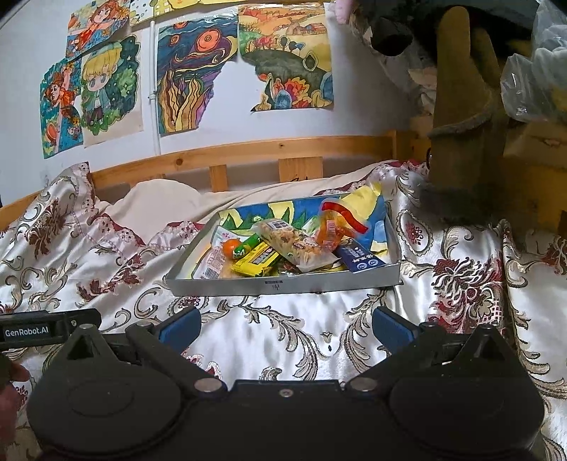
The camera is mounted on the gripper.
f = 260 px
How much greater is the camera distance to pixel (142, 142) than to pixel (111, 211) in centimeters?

12.6 cm more distance.

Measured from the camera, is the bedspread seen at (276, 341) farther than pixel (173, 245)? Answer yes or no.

no

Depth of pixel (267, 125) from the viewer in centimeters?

70.3 cm.

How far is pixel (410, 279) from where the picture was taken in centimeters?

I'd estimate 33.3 cm.

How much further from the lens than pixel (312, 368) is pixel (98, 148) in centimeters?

I'd say 44.0 cm.

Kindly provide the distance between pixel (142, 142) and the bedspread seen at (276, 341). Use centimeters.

Best guess: 73.8 cm.

